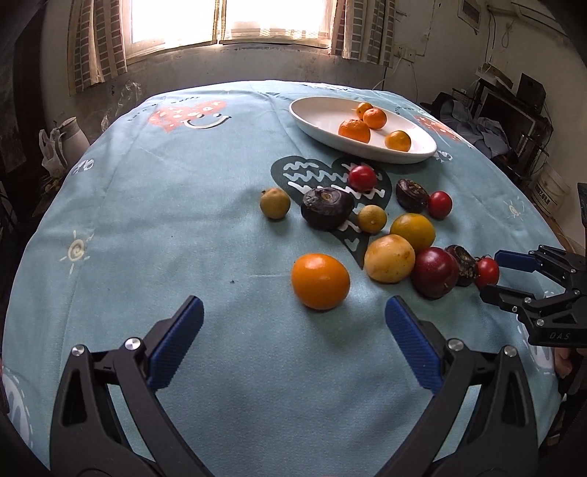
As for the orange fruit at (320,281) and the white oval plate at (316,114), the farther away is the white oval plate.
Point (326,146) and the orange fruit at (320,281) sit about 23.2 centimeters from each other.
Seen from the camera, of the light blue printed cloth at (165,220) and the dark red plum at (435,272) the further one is the light blue printed cloth.
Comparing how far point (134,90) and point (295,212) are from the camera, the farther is point (134,90).
